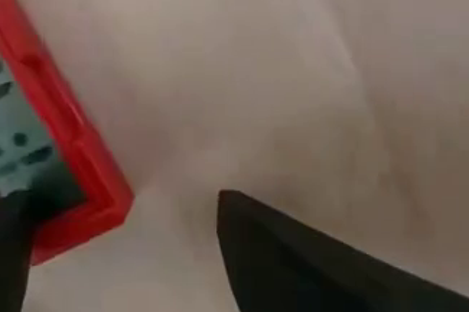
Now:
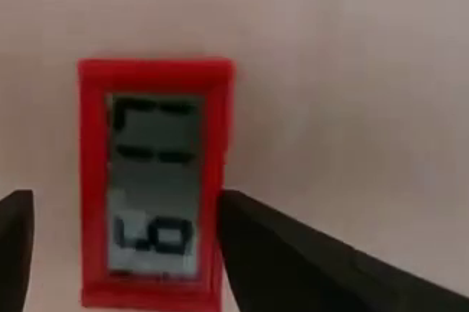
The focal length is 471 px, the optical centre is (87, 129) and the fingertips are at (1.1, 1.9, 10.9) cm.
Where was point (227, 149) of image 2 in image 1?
[43, 54]
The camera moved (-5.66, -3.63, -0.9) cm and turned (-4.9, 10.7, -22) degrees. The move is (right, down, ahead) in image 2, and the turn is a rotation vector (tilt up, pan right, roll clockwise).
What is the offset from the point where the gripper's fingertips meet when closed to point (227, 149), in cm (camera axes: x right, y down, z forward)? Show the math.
In image 1: (43, 54)
Lens distortion: small
Without the rotation = (43, 54) rotated by (4.9, -10.7, 22) degrees = (-7, -19)
Parallax in x = -7 - 227 = -234 px
Pixels from centre = -7 - 87 = -94 px
Depth = (focal length * move right - pixels from centre * move ahead) / parallax = (471 * (-5.66) - (-94) * (-0.9)) / (-234) = (-2665.86 - 84.6) / (-234) = -2750.46 / (-234) = 11.8 cm
Right of the camera = (x - centre x) * depth / focal length = (227 - 87) * 11.8 / 471 = 3.5 cm
Down from the camera = (y - centre y) * depth / focal length = (149 - 129) * 11.8 / 471 = 0.5 cm
Offset = (right, down, depth) - fingertips = (3.5, 0.5, 11.8) - (1.1, 1.9, 10.9) = (2.4, -1.4, 0.9) cm
Between the fingers? maybe
